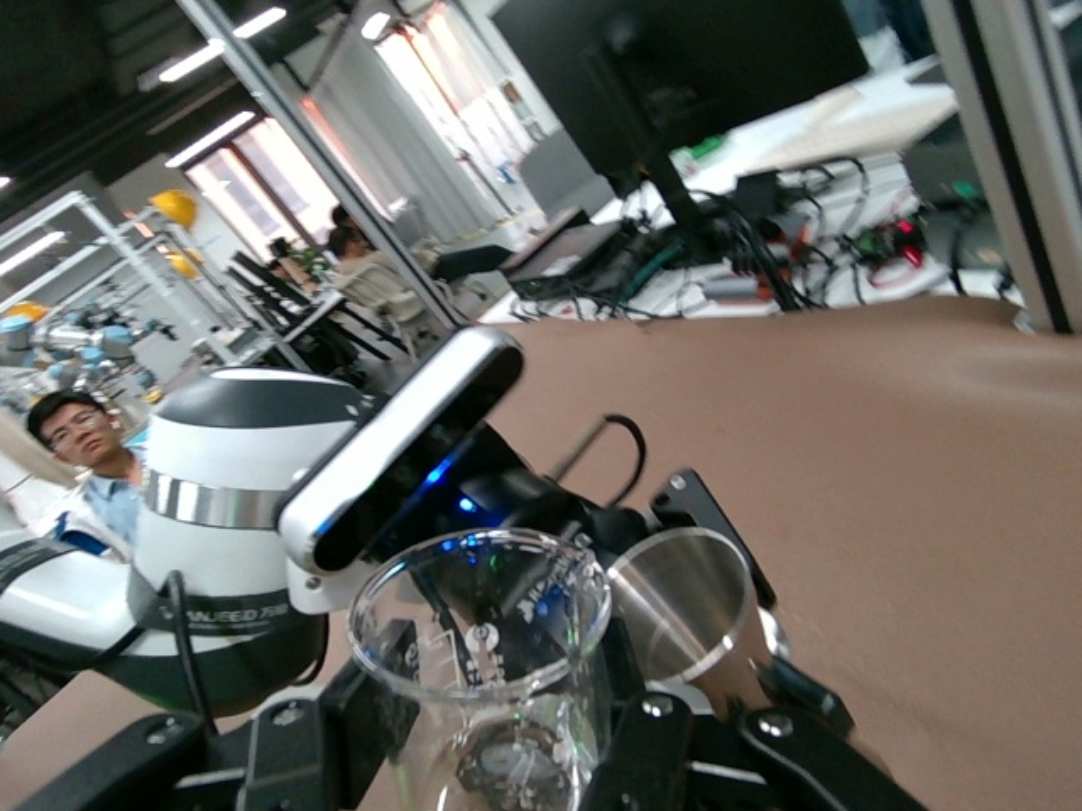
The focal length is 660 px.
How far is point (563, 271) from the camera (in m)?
1.180
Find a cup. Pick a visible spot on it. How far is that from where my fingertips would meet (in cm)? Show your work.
Where the fingertips would meet: pixel (502, 646), depth ≈ 16.4 cm
Cup: pixel (479, 625), depth ≈ 16.1 cm
Forward = object depth - fingertip depth = 16.1 - 16.4 = -0.3 cm
Right of the fingertips ≈ -0.5 cm
Down from the fingertips ≈ -0.6 cm
Total distance = √(forward² + right² + down²) = √((-0.3)² + (-0.5)² + (-0.6)²) = 0.8 cm
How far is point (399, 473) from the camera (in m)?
0.243
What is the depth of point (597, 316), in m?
1.046
